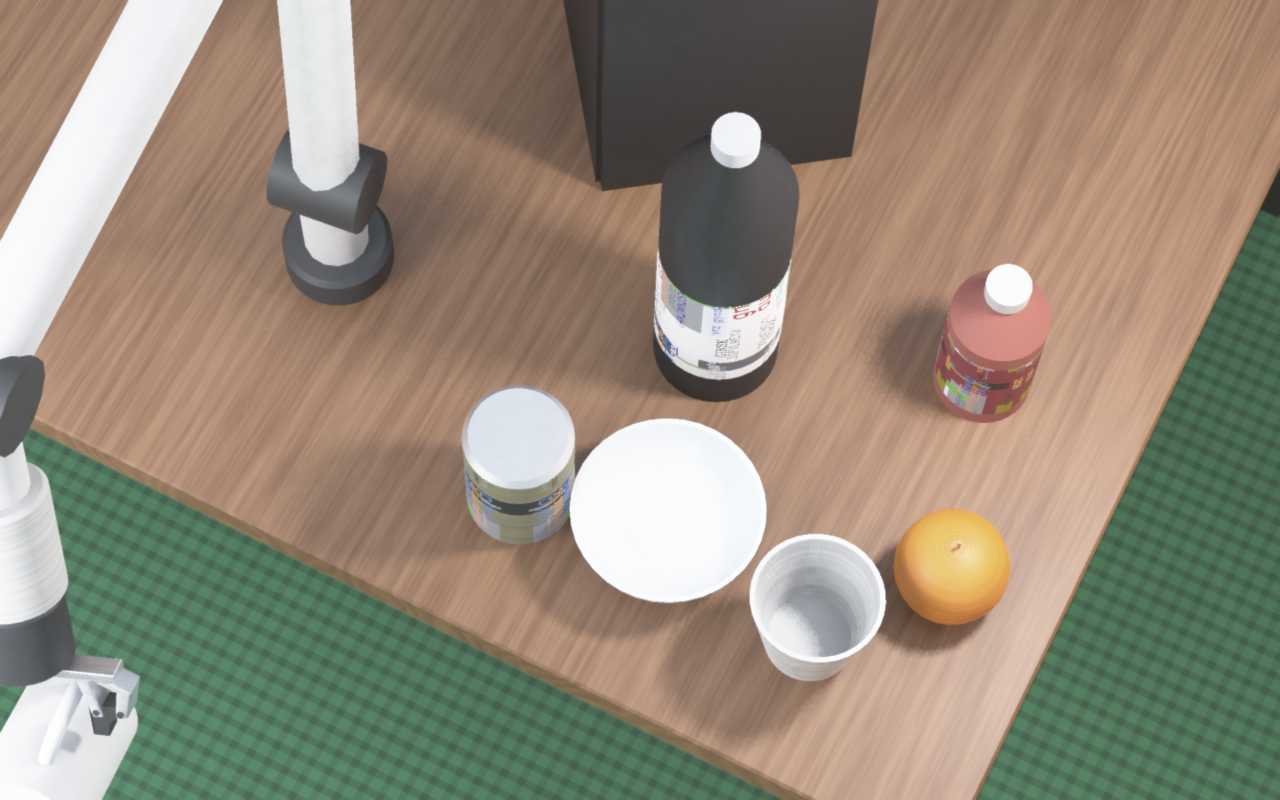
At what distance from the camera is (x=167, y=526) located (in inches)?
109.84

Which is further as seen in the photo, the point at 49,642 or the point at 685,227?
the point at 685,227

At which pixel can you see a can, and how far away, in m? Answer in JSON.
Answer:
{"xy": [519, 464], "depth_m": 2.024}

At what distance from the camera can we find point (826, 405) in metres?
2.165

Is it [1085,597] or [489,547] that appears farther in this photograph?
[1085,597]

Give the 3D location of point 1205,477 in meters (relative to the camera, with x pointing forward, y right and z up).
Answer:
(2.828, 0.515, -0.071)

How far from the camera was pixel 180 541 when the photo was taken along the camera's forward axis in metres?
2.785

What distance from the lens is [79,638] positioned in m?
2.746

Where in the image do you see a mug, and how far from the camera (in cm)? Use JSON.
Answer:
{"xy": [59, 746], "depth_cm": 183.5}

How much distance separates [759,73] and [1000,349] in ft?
0.820

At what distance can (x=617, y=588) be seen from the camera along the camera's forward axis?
206.7 centimetres

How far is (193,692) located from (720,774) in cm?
46.8

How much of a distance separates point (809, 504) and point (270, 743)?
29.91 inches

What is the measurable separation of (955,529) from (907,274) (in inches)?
9.15

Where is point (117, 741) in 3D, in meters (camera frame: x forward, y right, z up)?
(1.894, -0.319, -0.208)

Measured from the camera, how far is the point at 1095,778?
271.2 cm

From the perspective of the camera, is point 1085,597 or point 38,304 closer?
point 38,304

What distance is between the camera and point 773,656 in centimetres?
205.5

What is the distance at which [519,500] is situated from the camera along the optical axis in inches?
80.29
